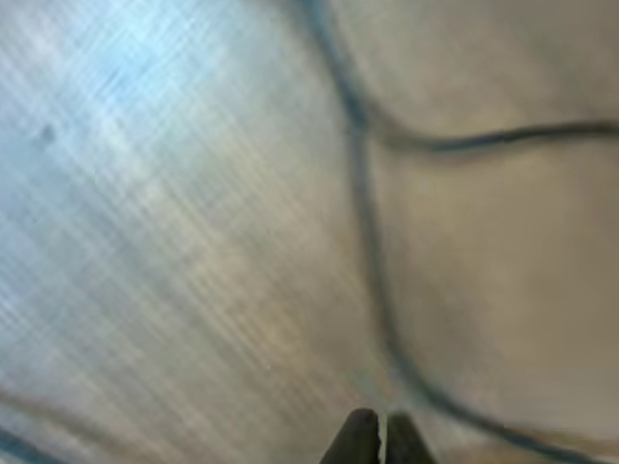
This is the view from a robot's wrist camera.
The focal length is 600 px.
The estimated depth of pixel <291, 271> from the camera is 6.9 in.
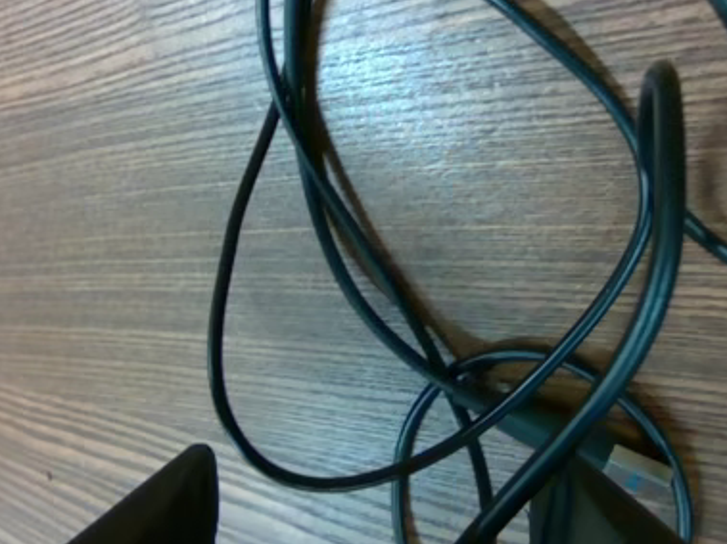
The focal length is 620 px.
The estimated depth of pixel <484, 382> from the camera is 6.2 in.
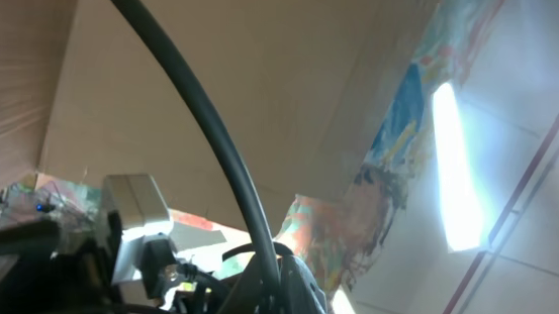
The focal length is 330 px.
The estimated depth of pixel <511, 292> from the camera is 88.9 in.
